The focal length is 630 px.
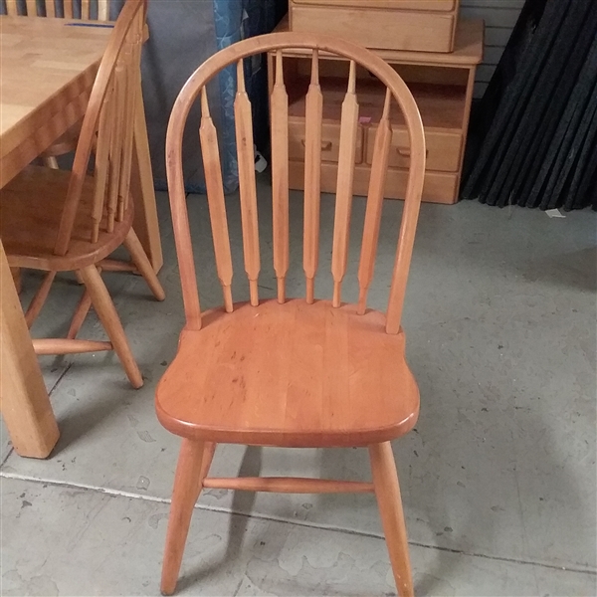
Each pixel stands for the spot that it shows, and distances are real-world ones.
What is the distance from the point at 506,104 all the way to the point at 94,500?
70.2 inches

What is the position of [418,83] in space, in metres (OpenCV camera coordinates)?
(0.48, -0.87, 2.54)

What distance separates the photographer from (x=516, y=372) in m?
1.67

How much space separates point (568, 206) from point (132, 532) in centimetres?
185

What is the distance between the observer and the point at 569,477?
4.64 ft

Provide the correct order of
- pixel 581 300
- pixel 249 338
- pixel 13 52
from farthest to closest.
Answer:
pixel 581 300 → pixel 13 52 → pixel 249 338

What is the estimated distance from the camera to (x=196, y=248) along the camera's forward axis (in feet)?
7.07

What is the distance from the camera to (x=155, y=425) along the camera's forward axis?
1540 millimetres

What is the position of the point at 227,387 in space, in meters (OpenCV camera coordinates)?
(-0.12, 0.15, 1.05)

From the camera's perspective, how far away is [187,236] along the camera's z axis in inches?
43.9

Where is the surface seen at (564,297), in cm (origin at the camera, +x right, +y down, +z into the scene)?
(81, 0, 192)

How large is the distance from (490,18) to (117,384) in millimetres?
2098

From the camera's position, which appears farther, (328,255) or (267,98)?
(267,98)

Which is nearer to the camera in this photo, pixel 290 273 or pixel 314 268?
pixel 314 268

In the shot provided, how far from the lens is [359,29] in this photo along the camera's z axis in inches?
79.7

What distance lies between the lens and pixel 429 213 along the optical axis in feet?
7.57

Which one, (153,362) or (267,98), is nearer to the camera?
(153,362)

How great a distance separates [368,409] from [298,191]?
1530 millimetres

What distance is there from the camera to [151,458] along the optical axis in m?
1.46

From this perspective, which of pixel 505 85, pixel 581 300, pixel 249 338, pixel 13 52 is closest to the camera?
pixel 249 338

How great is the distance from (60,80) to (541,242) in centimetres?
160

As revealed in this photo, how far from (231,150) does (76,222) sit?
94 cm

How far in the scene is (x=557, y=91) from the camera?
6.91 ft
